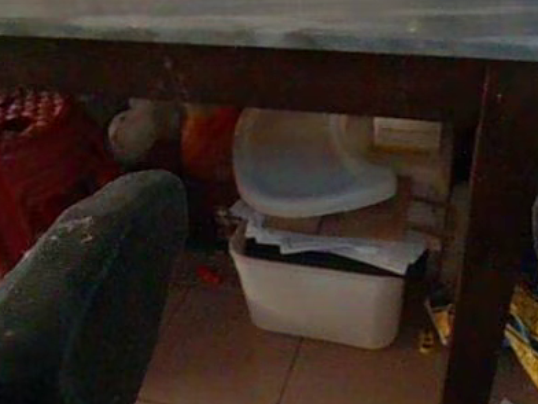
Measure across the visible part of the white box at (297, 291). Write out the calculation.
Real size ≈ 29.4 cm
Endpoints: (239, 273), (398, 324)
Size in pixels = sqrt((398 - 239)^2 + (324 - 273)^2) = 167 px
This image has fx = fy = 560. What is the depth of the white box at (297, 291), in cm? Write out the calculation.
Distance from the camera = focal length * real size / size in pixels = 560 * 29.4 / 167 = 98.6 cm
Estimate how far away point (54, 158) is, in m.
0.858
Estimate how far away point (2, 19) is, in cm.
54.0
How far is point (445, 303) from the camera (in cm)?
97.0
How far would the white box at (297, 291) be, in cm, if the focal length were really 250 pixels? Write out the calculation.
Distance from the camera = focal length * real size / size in pixels = 250 * 29.4 / 167 = 44.0 cm
